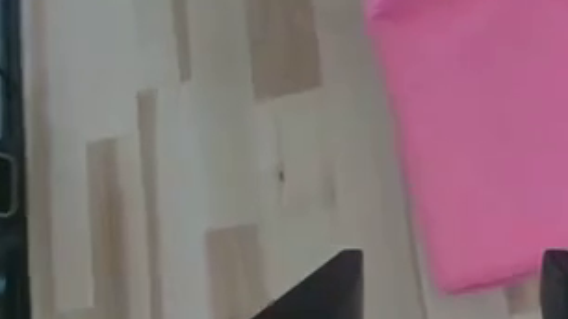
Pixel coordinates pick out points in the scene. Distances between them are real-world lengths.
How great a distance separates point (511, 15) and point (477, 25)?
0.062ft

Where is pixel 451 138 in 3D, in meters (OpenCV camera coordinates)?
(0.092, -0.012, 0.321)

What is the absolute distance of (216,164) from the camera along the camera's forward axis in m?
0.391

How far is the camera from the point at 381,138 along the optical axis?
1.122 feet

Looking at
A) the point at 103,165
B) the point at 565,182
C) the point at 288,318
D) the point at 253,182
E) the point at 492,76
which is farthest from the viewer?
the point at 103,165

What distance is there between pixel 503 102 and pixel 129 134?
0.248m

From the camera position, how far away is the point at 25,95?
47.5cm

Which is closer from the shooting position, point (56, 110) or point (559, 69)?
point (559, 69)

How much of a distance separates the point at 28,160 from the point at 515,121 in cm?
33.9

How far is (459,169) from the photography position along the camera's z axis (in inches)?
12.47

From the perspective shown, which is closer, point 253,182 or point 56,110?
point 253,182

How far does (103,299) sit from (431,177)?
230mm

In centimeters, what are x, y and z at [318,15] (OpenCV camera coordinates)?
(2.2, -8.8, 37.4)

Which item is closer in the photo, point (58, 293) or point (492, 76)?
point (492, 76)

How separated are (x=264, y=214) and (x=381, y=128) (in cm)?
8.8

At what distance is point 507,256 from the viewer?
0.975 ft

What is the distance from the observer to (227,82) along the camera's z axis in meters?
0.397

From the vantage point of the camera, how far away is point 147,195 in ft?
1.349

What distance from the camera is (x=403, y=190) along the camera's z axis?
331 mm

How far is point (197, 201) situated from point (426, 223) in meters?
0.148

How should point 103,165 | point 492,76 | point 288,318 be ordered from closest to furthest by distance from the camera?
point 288,318
point 492,76
point 103,165

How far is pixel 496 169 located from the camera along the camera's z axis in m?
0.306

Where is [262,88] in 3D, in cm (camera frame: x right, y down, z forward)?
(-1.1, -4.4, 38.4)
